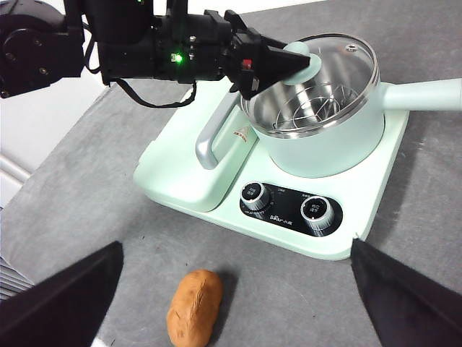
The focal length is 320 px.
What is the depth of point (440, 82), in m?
0.32
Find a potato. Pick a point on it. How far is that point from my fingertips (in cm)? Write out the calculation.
Where the fingertips would meet: pixel (239, 250), depth ≈ 12.3 cm
Potato: pixel (194, 309), depth ≈ 37.8 cm
Ahead = object depth − fingertip depth = 37.8 − 12.3 = 25.5 cm
Right of the fingertips ≈ -5.0 cm
Down from the fingertips ≈ 12.8 cm
Distance = √(ahead² + right² + down²) = √(25.5² + (-5.0)² + 12.8²) = 29.0 cm
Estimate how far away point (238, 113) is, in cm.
46.4
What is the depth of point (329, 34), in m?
0.39
